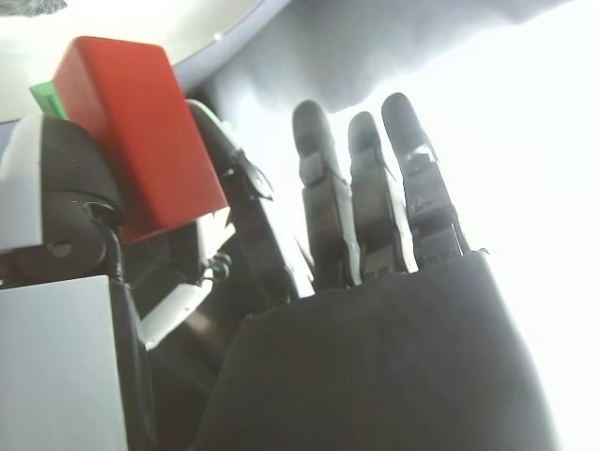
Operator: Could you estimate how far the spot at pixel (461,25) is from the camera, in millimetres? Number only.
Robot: 290
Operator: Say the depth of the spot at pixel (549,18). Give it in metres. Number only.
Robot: 0.255
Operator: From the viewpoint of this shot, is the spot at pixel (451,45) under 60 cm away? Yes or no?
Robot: yes
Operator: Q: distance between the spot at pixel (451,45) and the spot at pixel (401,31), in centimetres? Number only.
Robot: 5.3
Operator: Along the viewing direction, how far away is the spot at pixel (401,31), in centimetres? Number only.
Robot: 31.7
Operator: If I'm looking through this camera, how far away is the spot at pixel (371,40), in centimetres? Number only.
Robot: 33.7
